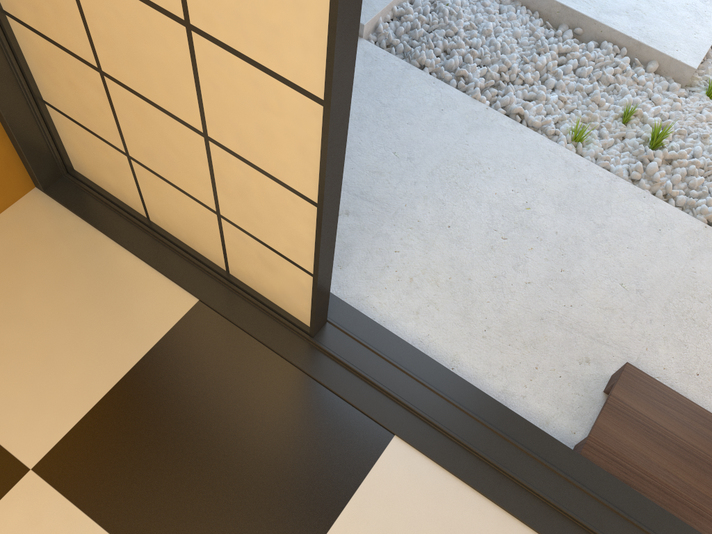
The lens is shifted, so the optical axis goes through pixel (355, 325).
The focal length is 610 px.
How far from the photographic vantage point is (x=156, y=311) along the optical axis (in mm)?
1696

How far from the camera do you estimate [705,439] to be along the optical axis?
5.60 ft

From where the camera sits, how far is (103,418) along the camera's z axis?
1.54 metres

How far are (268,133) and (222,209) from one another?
0.38m

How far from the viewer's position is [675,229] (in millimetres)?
2193

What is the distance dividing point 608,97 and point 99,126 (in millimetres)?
1969

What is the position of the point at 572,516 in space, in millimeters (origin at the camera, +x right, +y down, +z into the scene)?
(535, 472, 1516)

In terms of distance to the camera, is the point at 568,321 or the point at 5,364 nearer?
the point at 5,364

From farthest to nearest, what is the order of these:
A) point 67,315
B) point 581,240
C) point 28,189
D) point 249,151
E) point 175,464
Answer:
point 581,240 → point 28,189 → point 67,315 → point 175,464 → point 249,151

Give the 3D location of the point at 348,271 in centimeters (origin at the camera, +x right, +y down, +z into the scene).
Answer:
(-2, -17, 198)

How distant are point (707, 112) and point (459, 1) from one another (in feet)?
3.75

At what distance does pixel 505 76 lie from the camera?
2.50 meters

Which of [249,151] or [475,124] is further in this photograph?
[475,124]

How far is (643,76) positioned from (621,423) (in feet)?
5.38

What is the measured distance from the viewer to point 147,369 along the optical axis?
161 centimetres

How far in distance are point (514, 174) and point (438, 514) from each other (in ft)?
4.30

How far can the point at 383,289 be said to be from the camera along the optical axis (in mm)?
1957

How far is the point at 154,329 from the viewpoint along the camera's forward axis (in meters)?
1.67

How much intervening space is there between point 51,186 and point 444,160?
4.32 feet

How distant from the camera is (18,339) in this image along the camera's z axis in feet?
5.31

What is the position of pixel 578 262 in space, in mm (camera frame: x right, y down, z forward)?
(754, -212, 2083)

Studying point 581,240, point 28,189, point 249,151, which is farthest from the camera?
point 581,240

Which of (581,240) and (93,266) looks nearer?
(93,266)
